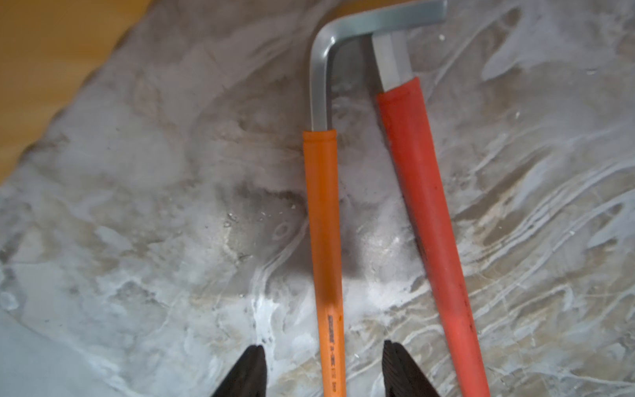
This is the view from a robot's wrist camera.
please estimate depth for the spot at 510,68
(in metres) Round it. 0.09m.
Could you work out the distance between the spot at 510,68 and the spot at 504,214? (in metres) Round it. 0.05m.
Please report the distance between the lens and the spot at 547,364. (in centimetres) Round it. 14cm.
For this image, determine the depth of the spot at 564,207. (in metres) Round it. 0.11m.
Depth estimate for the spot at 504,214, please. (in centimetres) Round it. 11cm.
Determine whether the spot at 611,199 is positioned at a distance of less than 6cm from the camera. No.
